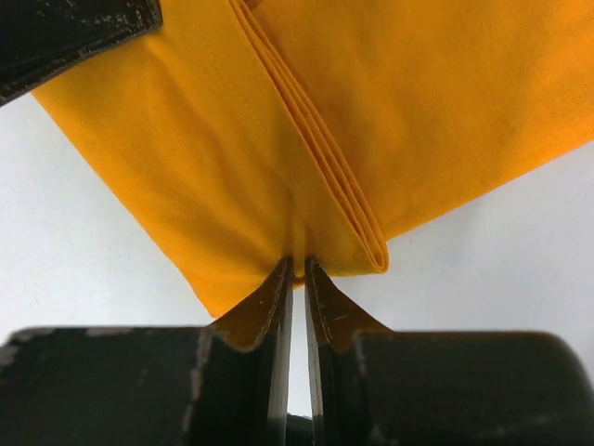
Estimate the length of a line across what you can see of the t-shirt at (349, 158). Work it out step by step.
Actual size: about 16.4 cm
Endpoints: (84, 158), (553, 158)
Apparent size = 553 - 84 = 469 px
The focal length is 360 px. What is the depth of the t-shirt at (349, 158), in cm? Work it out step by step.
Distance = focal length * actual size / apparent size = 360 * 16.4 / 469 = 12.6 cm
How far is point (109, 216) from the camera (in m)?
0.158
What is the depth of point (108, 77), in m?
0.125
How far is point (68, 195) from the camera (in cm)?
15.6
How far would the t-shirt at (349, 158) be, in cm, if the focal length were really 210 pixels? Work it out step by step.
Distance = focal length * actual size / apparent size = 210 * 16.4 / 469 = 7.3 cm
